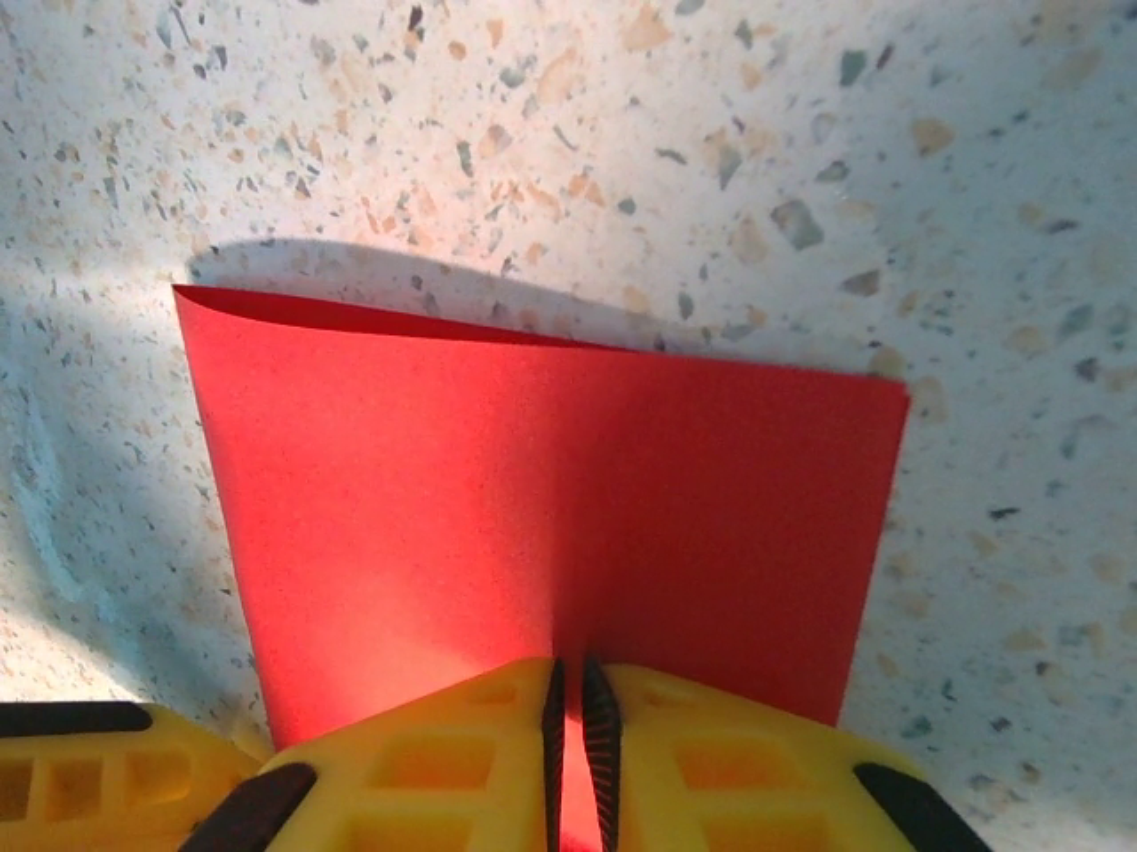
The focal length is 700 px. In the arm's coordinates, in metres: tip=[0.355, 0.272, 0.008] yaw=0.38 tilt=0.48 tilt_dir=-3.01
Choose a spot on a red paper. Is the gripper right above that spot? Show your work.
Red paper: pixel (455, 501)
Going straight down, the gripper lands at: (581, 691)
Offset right in the picture ≈ -0.015 m
Offset up in the picture ≈ 0.027 m
Picture right, in the arm's axes = (cos(yaw), sin(yaw)) = (cos(0.38), sin(0.38)) = (0.929, 0.371)
Picture up, in the arm's axes = (-sin(yaw), cos(yaw)) = (-0.371, 0.929)
Move = offset right × picture right + offset up × picture up = -0.015 × (0.929, 0.371) + 0.027 × (-0.371, 0.929) = (-0.024, 0.020) m
New position = tip + move = (0.355, 0.272) + (-0.024, 0.020) = (0.331, 0.292) m
Distance to move = √((-0.024)² + 0.020²) = 0.031 m
Lined up (within 0.02 m)? 0.031 ≥ 0.02, so no
